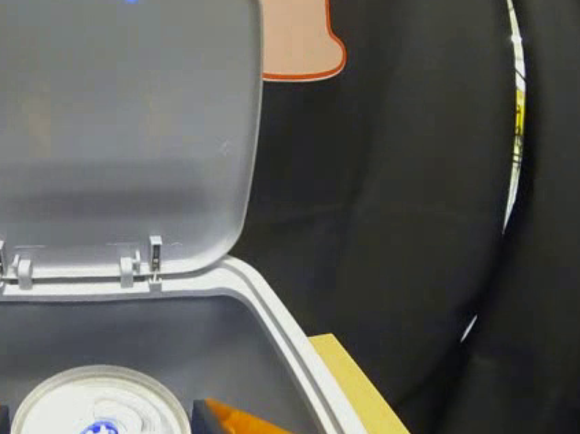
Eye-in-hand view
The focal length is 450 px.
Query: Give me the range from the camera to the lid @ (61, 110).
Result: Approx. 179 millimetres
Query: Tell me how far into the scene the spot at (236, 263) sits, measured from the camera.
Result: Approx. 257 millimetres
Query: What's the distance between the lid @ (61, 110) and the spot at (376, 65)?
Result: Approx. 450 millimetres
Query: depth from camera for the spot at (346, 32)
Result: Approx. 493 millimetres
